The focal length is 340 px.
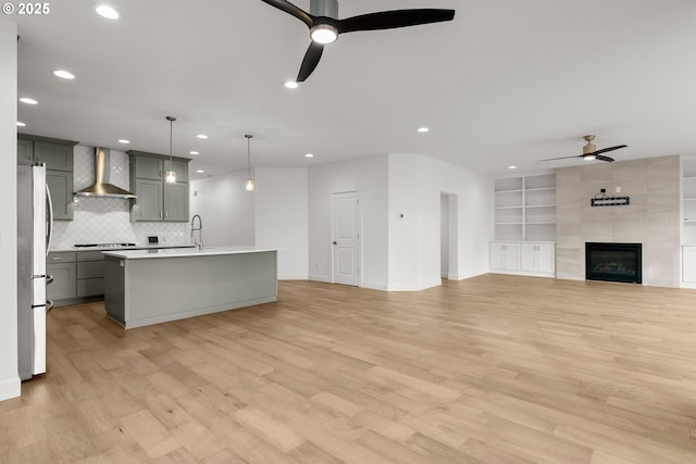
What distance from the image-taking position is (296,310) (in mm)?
5176

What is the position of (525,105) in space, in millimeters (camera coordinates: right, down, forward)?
(2216, -1572, 4203)

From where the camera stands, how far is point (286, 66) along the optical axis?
3213 mm

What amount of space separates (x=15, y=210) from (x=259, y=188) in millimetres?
5784

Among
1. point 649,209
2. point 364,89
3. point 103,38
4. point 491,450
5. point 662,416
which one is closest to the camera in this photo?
point 491,450

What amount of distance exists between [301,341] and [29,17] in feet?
11.6

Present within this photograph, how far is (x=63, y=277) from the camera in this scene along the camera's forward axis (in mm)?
5441

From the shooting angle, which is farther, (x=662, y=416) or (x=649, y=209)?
(x=649, y=209)

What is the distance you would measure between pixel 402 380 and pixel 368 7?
111 inches

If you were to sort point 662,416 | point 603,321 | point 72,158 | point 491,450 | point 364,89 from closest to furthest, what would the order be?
point 491,450, point 662,416, point 364,89, point 603,321, point 72,158

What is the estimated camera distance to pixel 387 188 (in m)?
6.84

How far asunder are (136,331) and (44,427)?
209 cm

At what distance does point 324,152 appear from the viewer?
6746 mm

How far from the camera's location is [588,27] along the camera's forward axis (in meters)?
2.56

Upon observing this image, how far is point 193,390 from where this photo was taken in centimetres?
258

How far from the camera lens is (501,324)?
14.4 ft

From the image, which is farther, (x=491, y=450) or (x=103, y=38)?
(x=103, y=38)

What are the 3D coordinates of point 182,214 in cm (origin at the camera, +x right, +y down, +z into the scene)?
(-353, -37, 718)

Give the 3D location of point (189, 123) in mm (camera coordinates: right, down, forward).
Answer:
(-2284, -1570, 4867)

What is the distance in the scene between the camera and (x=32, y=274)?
2781mm

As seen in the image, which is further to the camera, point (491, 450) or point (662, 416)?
point (662, 416)

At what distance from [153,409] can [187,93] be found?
3190mm

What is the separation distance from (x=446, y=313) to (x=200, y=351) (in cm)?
332
